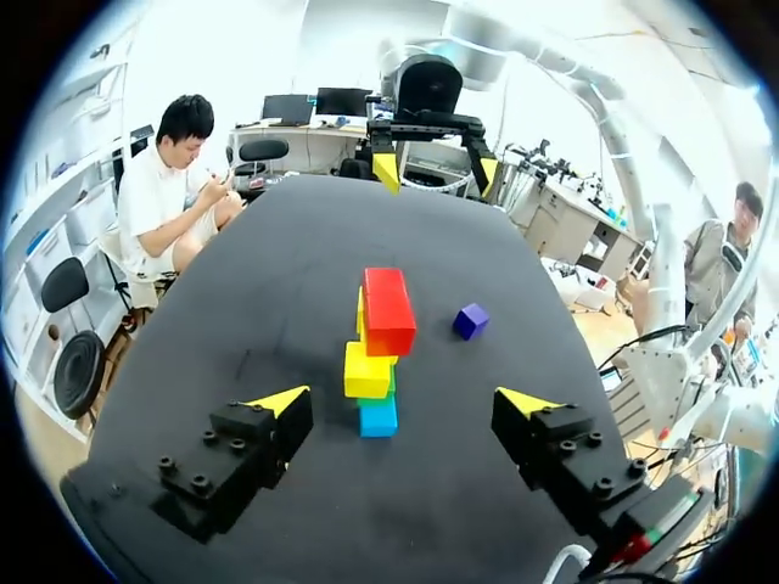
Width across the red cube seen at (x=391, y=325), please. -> roughly 31mm
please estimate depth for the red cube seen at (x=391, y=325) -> roughly 158mm
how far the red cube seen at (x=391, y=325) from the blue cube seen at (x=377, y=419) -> roughly 94mm
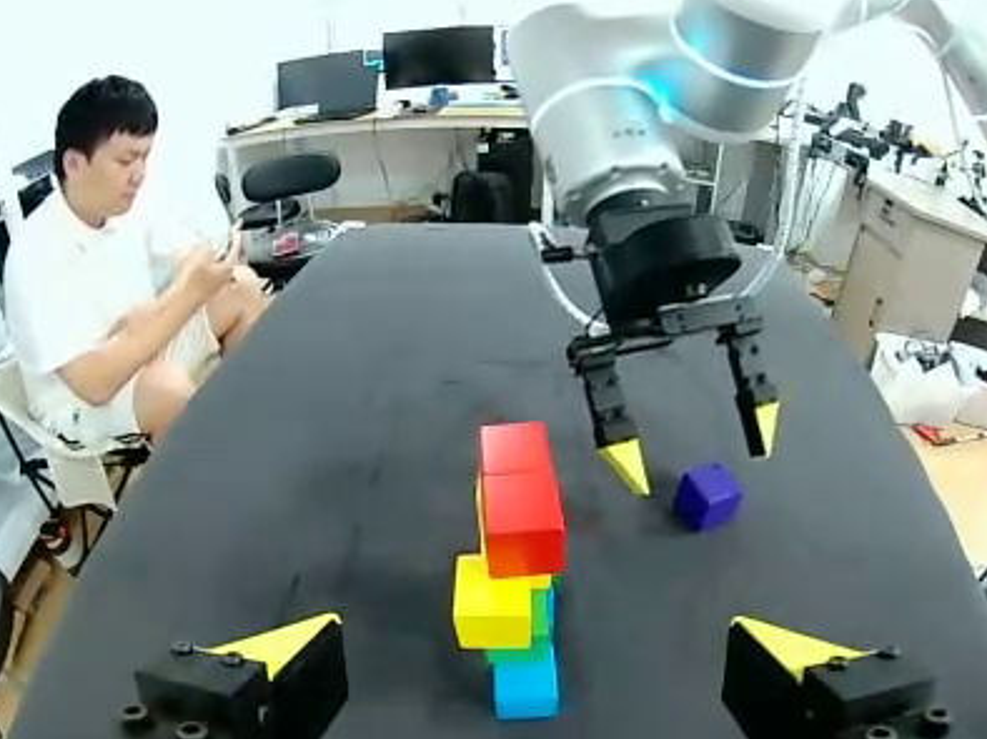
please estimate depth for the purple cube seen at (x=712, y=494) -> roughly 327mm
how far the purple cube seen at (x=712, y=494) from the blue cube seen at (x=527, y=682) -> roughly 171mm
